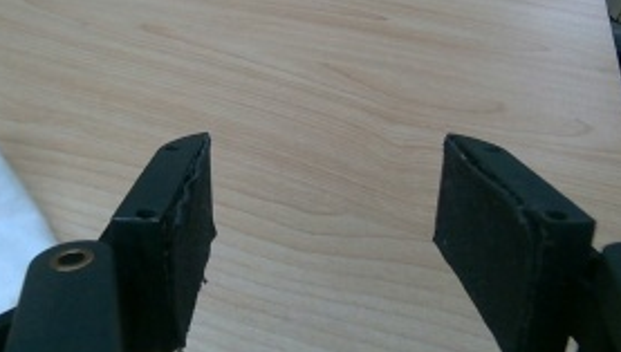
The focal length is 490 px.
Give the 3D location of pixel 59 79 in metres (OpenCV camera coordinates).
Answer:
(-0.135, -0.052, 0.250)

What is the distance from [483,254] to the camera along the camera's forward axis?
3.39 inches

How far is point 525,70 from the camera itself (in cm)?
27.1

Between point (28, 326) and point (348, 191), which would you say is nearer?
point (28, 326)

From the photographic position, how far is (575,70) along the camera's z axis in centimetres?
27.4

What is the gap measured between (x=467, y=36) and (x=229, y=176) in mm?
169

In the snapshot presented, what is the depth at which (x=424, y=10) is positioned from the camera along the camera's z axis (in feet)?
1.000

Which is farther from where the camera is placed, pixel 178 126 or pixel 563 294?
pixel 178 126

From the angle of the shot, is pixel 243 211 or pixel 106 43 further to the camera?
pixel 106 43

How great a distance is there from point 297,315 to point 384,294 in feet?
0.110

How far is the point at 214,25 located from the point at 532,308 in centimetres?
25.4

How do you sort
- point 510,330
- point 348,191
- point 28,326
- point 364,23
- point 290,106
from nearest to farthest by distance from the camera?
point 28,326 < point 510,330 < point 348,191 < point 290,106 < point 364,23

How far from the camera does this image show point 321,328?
6.94 inches

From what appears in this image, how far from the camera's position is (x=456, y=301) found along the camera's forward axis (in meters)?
0.185

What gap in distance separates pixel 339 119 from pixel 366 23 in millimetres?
86

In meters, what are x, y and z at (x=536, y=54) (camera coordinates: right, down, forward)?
(0.129, -0.070, 0.281)

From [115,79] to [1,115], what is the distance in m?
0.058

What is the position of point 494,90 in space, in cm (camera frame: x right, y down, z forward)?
(9.7, -4.5, 26.0)

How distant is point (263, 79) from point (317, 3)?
0.268 ft

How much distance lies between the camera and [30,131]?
0.743ft

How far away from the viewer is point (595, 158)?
233 mm

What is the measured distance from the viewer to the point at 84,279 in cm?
6.3

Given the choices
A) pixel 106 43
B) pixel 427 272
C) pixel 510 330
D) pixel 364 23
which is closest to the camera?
pixel 510 330
